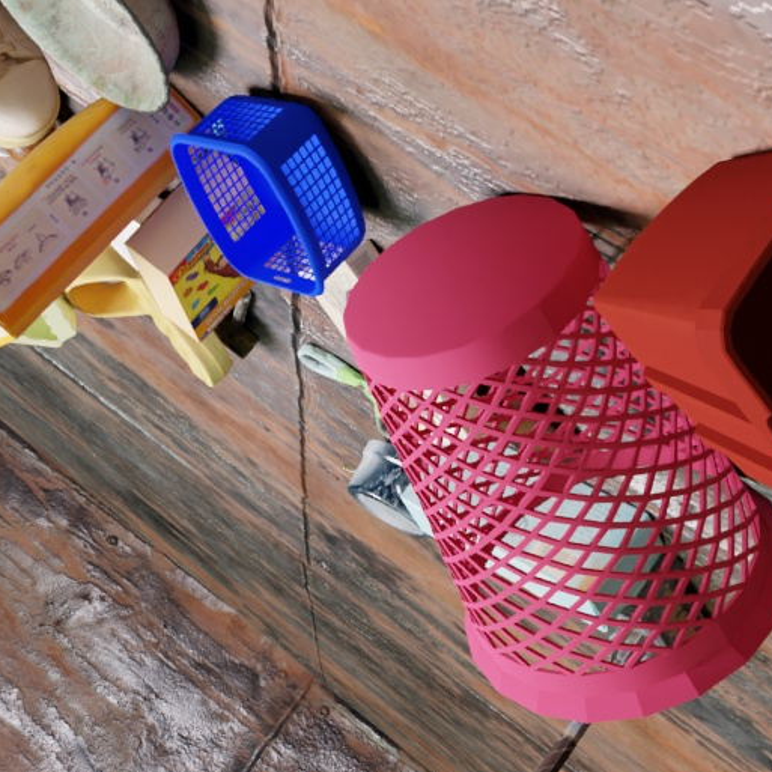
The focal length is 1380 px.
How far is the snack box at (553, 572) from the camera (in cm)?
98.1
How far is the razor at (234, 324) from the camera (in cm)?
118.0
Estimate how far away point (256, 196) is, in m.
0.797
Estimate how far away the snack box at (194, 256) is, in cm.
95.7
